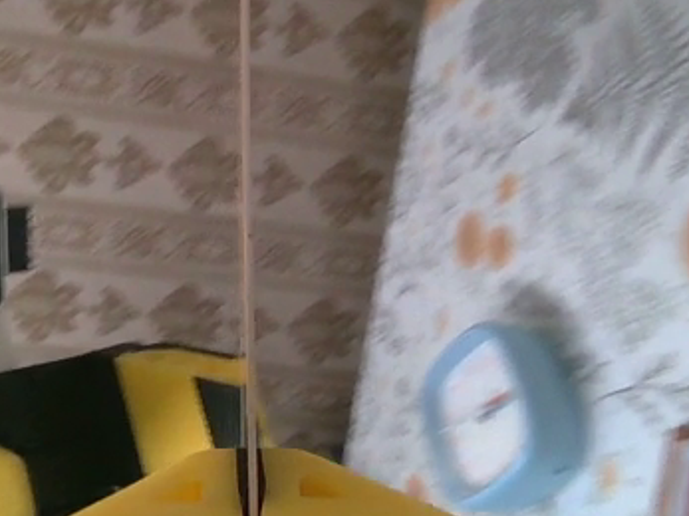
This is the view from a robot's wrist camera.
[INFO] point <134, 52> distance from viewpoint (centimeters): 65.6
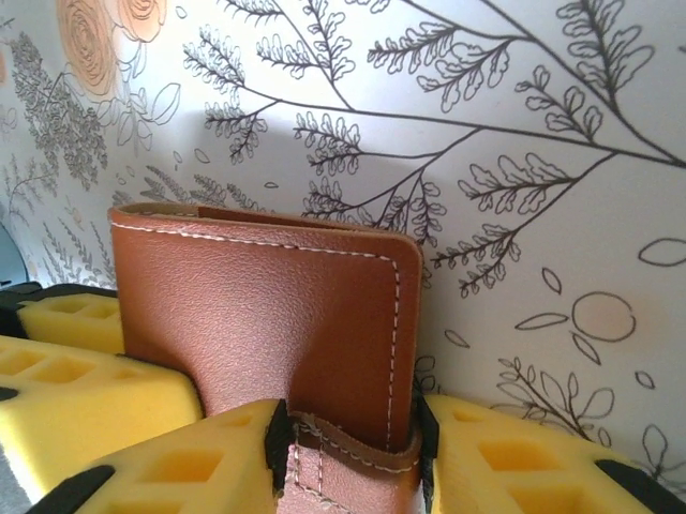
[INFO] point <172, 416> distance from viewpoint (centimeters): 10.0
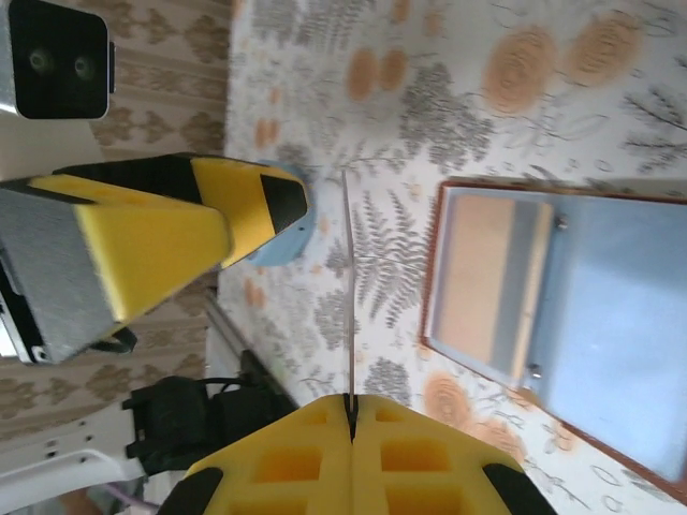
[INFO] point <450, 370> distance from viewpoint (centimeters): 25.6
